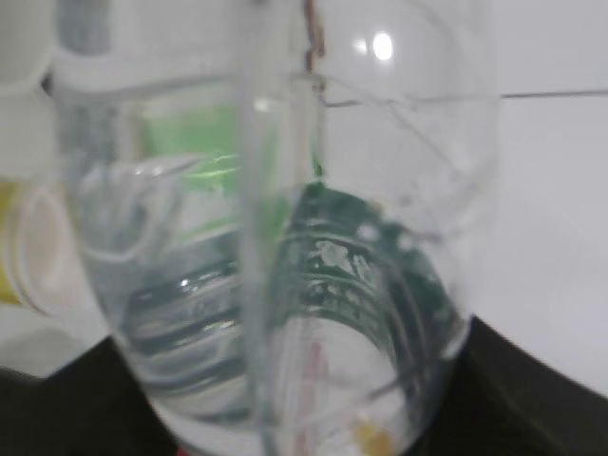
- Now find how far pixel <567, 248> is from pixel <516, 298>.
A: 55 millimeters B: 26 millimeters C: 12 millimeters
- A
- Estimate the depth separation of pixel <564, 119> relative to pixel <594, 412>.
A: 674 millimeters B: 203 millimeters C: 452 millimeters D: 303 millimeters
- D
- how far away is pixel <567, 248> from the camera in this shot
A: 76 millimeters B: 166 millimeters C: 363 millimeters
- C
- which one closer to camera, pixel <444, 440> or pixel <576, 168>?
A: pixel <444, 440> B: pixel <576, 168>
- A
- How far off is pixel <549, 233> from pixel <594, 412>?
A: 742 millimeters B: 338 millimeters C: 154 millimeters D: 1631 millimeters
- B
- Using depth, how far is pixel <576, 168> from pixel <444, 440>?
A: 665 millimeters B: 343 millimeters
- B
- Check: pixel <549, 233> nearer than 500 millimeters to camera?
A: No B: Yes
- B
